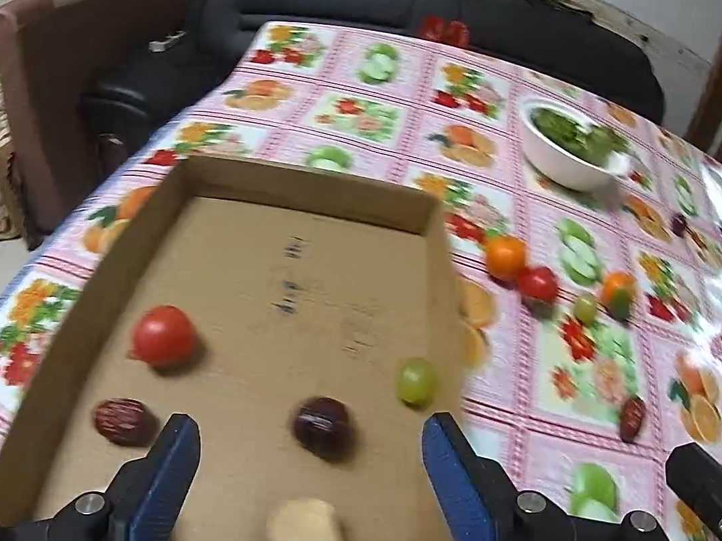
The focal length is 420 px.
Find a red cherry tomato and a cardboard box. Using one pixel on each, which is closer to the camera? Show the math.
Red cherry tomato: at (164, 336), depth ~ 20.7 cm
Cardboard box: at (309, 282), depth ~ 27.0 cm
Compare the depths: 20.7 < 27.0
Closer: red cherry tomato
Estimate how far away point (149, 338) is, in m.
0.205
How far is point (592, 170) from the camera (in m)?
0.321
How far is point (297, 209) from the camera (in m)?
0.314
